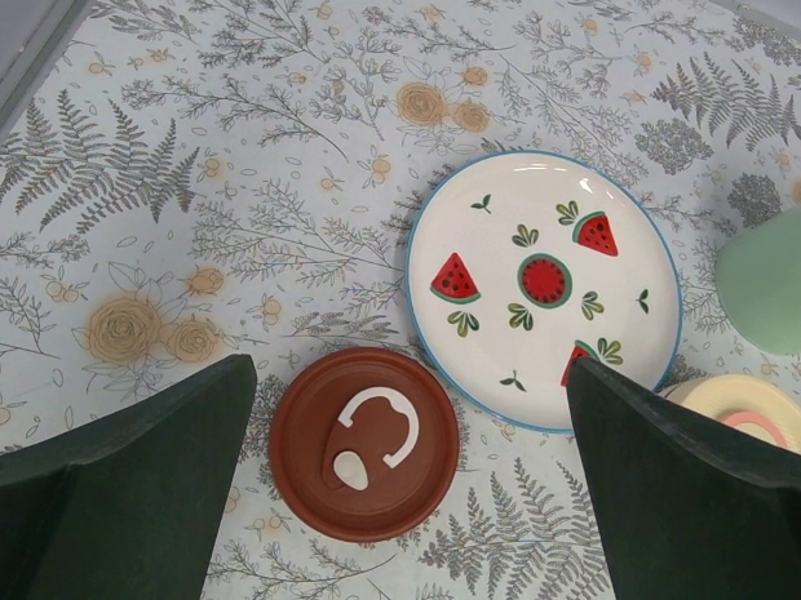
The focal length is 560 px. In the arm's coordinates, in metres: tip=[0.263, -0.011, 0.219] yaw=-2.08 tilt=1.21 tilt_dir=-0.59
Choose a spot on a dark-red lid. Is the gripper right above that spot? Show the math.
Dark-red lid: pixel (364, 443)
Going straight down, the gripper lands at: (347, 431)
Offset right in the image ≈ 0.011 m
Offset up in the image ≈ -0.007 m
Image right, in the arm's axes = (cos(yaw), sin(yaw)) = (cos(-2.08), sin(-2.08)) = (-0.487, -0.873)
Image up, in the arm's axes = (-sin(yaw), cos(yaw)) = (0.873, -0.487)
Move = offset right × image right + offset up × image up = 0.011 × (-0.487, -0.873) + (-0.007) × (0.873, -0.487) = (-0.011, -0.006) m
New position = tip + move = (0.263, -0.011) + (-0.011, -0.006) = (0.252, -0.017) m
Distance to move = √((-0.011)² + (-0.006)²) = 0.013 m
Lined up (within 0.02 m)? 0.013 < 0.02, so yes
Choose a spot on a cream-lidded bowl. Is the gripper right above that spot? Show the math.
Cream-lidded bowl: pixel (748, 408)
Going straight down, the gripper lands at: (347, 431)
Offset right in the image ≈ 0.241 m
Offset up in the image ≈ 0.015 m
Image right, in the arm's axes = (cos(yaw), sin(yaw)) = (cos(-2.08), sin(-2.08)) = (-0.487, -0.873)
Image up, in the arm's axes = (-sin(yaw), cos(yaw)) = (0.873, -0.487)
Move = offset right × image right + offset up × image up = 0.241 × (-0.487, -0.873) + 0.015 × (0.873, -0.487) = (-0.104, -0.218) m
New position = tip + move = (0.263, -0.011) + (-0.104, -0.218) = (0.159, -0.229) m
Distance to move = √((-0.104)² + (-0.218)²) = 0.242 m
Lined up (within 0.02 m)? 0.242 ≥ 0.02, so no
